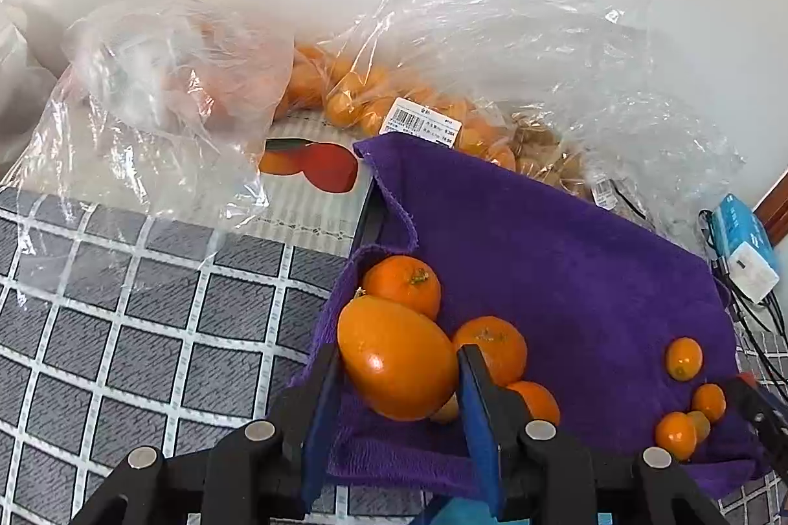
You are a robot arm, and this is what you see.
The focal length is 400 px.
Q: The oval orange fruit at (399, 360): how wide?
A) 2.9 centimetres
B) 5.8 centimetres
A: A
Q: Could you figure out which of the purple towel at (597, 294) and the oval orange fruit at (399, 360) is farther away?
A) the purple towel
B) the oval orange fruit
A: A
